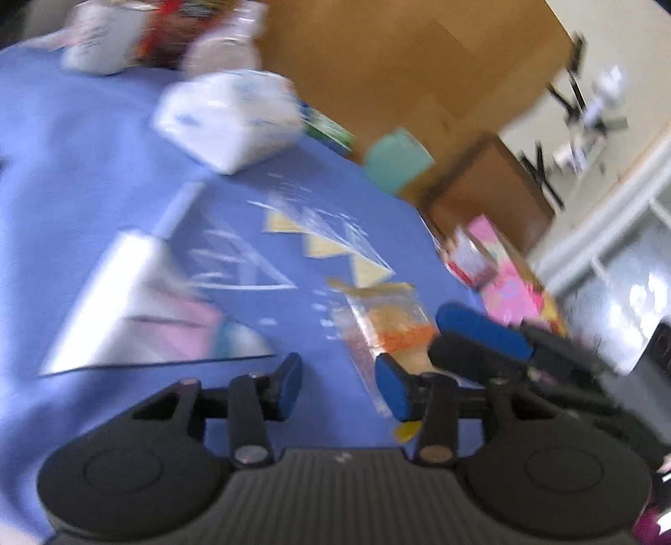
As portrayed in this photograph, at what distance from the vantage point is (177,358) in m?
0.12

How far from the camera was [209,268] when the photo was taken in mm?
162

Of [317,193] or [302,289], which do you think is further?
[317,193]

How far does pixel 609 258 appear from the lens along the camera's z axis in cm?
63.3

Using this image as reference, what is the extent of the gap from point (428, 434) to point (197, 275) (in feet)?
0.45

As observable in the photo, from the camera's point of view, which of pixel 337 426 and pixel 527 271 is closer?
pixel 337 426

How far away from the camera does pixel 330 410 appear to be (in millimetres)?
160

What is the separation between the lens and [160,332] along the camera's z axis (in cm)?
11.8

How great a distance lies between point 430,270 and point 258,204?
233 mm

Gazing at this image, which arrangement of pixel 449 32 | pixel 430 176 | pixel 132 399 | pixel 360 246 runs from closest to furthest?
pixel 132 399 → pixel 360 246 → pixel 449 32 → pixel 430 176

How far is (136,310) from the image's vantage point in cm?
11.2

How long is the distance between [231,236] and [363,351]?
0.11 m

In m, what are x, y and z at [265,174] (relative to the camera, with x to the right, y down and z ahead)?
(-0.074, -0.105, 0.273)

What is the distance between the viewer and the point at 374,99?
0.49m

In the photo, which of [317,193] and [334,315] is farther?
[317,193]

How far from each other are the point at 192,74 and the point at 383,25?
331mm

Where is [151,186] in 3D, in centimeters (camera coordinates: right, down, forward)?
(-12.3, -6.4, 16.5)

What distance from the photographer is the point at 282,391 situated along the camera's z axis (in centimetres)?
10.0

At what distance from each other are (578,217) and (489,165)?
39.5cm

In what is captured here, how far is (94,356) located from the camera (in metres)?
0.09

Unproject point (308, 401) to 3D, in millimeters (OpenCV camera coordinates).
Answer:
(-19, 61, 155)

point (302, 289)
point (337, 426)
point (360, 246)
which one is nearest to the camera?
point (337, 426)

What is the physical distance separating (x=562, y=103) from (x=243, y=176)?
68.3 centimetres
